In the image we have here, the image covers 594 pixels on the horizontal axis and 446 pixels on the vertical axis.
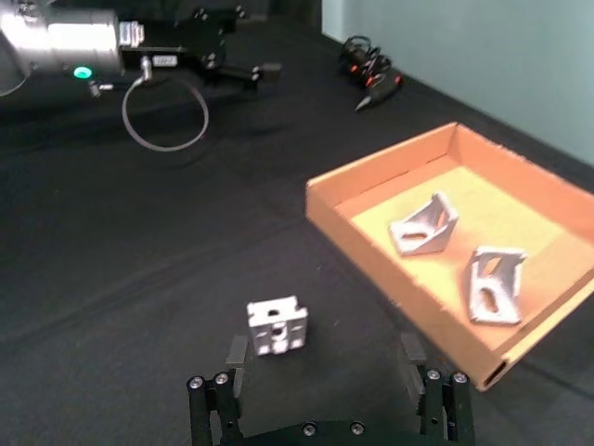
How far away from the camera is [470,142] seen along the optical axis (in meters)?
0.393

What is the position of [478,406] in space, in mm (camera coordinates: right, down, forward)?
(115, 115, 229)

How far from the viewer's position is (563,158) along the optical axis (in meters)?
0.426

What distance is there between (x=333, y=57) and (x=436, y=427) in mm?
623

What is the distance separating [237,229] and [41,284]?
0.529 feet

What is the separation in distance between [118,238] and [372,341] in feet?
0.763

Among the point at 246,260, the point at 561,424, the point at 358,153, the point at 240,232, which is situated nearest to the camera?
the point at 561,424

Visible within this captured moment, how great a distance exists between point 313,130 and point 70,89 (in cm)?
36.3

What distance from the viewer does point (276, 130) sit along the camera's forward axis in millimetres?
456

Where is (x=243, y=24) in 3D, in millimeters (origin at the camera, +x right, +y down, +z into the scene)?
(-57, -214, 390)

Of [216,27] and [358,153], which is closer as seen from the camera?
[216,27]

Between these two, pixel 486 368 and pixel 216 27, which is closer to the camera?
pixel 486 368

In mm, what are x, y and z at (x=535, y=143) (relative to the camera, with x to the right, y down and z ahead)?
(295, -99, 447)

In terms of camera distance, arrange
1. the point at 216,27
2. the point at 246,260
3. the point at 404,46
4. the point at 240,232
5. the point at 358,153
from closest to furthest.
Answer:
the point at 246,260 → the point at 240,232 → the point at 216,27 → the point at 358,153 → the point at 404,46

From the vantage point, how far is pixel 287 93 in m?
0.531

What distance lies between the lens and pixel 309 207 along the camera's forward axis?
0.336 meters

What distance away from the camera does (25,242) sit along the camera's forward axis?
1.041 feet

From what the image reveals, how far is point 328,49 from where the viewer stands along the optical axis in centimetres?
65.3

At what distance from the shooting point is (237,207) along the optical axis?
13.97 inches

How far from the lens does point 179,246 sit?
317mm

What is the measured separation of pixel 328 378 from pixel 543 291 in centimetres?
19.1

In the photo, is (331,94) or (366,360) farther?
(331,94)

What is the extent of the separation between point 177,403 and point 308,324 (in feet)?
0.327
